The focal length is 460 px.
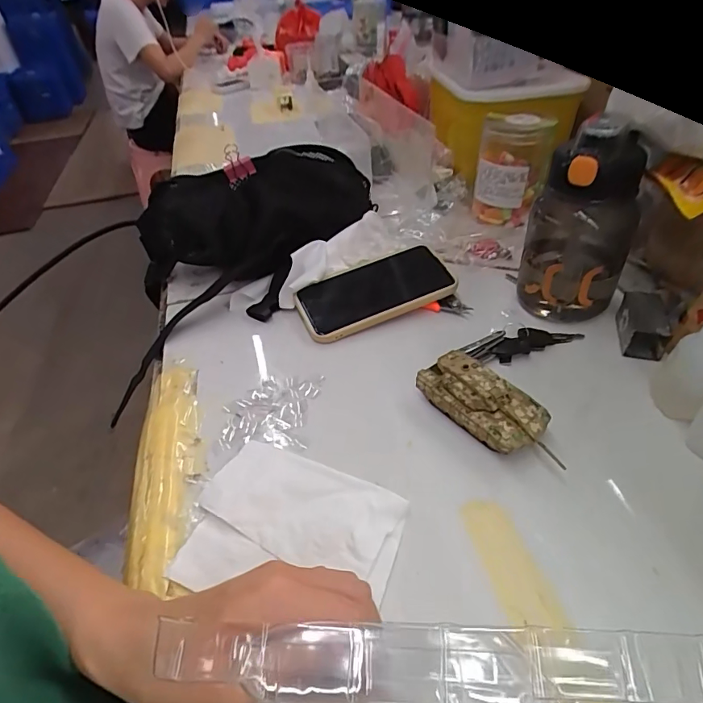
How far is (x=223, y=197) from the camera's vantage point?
0.499 m

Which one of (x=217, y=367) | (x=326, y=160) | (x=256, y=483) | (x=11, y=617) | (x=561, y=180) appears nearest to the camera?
(x=11, y=617)

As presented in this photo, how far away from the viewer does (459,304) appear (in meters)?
0.460

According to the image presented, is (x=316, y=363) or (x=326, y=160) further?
(x=326, y=160)

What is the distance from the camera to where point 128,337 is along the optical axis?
4.819 ft

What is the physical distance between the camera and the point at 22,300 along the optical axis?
1.446 metres

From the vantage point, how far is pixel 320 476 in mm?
325

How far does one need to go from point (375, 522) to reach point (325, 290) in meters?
0.257

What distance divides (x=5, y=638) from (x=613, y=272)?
47.4 centimetres

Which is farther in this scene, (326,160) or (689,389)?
(326,160)

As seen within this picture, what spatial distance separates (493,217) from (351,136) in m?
0.364

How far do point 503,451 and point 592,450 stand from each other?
70 mm

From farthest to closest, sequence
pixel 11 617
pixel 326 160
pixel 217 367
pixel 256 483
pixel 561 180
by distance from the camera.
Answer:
1. pixel 326 160
2. pixel 217 367
3. pixel 561 180
4. pixel 256 483
5. pixel 11 617

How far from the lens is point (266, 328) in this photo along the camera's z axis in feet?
1.540

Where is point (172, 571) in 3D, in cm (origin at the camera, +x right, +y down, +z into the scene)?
(-11.2, 13.7, 28.5)

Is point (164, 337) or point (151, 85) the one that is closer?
point (164, 337)

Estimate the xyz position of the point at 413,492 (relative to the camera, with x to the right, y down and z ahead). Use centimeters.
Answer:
(4.2, 9.6, 31.3)

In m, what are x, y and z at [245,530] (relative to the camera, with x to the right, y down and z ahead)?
(-0.070, 0.119, 0.304)

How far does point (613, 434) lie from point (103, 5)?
1.916m

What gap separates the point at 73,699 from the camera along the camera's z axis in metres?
0.220

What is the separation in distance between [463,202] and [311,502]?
0.470m

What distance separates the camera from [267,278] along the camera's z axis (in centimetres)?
50.4

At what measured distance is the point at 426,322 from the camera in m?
0.460
